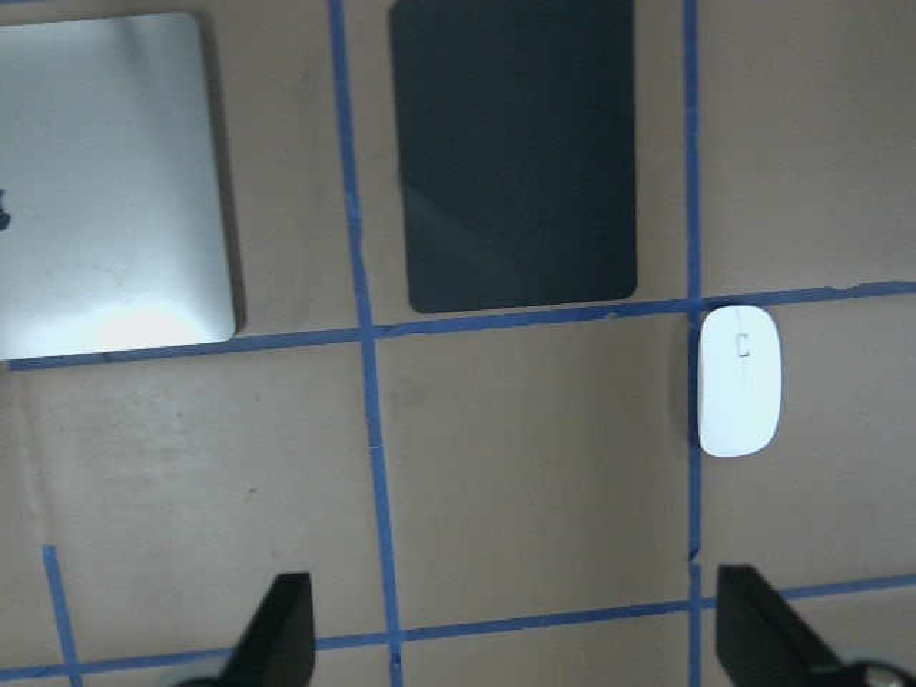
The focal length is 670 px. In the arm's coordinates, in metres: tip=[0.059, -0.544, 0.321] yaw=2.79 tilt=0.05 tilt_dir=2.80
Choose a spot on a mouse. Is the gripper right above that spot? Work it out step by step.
Mouse: at (737, 379)
Going straight down, the gripper lands at: (454, 374)
Offset right in the image ≈ 0.208 m
Offset up in the image ≈ -0.010 m
Image right, in the arm's axes = (cos(yaw), sin(yaw)) = (cos(2.79), sin(2.79)) = (-0.939, 0.344)
Image up, in the arm's axes = (-sin(yaw), cos(yaw)) = (-0.344, -0.939)
Move = offset right × image right + offset up × image up = 0.208 × (-0.939, 0.344) + (-0.010) × (-0.344, -0.939) = (-0.192, 0.081) m
New position = tip + move = (0.059, -0.544) + (-0.192, 0.081) = (-0.133, -0.463) m
Distance to move = √((-0.192)² + 0.081²) = 0.208 m
Lined up (within 0.02 m)? 0.208 ≥ 0.02, so no
